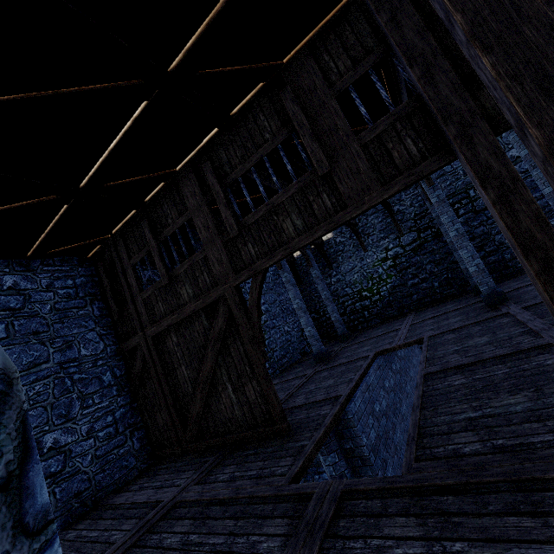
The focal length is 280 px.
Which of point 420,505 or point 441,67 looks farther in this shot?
point 441,67

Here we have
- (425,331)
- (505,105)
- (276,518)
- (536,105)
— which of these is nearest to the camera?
(536,105)

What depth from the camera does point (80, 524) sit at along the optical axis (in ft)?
17.3

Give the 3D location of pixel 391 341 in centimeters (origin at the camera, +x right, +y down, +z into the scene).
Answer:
(391, 220, 945)

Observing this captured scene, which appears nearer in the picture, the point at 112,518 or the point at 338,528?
the point at 338,528

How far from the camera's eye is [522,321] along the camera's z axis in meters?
5.88

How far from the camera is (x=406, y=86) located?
5.74m

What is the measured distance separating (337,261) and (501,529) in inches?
590

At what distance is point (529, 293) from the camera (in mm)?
7977

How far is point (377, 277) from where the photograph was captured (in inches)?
609

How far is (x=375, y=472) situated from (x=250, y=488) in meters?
2.89

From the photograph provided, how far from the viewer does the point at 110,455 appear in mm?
6508

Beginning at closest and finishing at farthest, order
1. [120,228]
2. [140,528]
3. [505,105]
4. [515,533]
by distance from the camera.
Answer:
[505,105] < [515,533] < [140,528] < [120,228]

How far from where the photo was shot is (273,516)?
3170 mm

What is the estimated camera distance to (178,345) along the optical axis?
6.48 meters

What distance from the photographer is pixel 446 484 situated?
8.36 feet

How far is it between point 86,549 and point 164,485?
138cm

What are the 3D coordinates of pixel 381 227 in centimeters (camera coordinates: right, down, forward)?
(574, -274, 1523)

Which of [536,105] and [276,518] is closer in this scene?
[536,105]

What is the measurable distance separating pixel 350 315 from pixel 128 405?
12.3 meters

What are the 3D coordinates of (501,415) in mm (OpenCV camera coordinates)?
(2593, 1604, 3197)

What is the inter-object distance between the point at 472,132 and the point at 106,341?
28.9ft

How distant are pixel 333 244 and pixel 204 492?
14.1 meters
